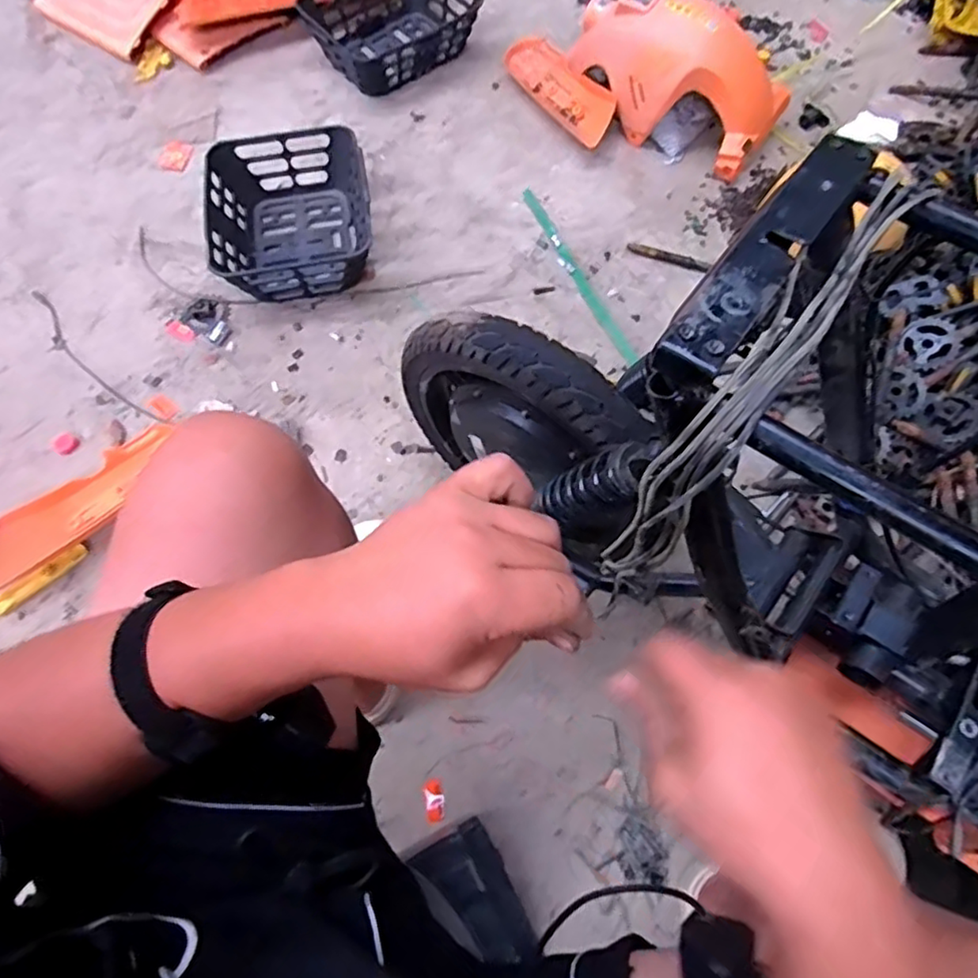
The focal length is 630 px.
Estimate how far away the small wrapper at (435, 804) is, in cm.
81.9
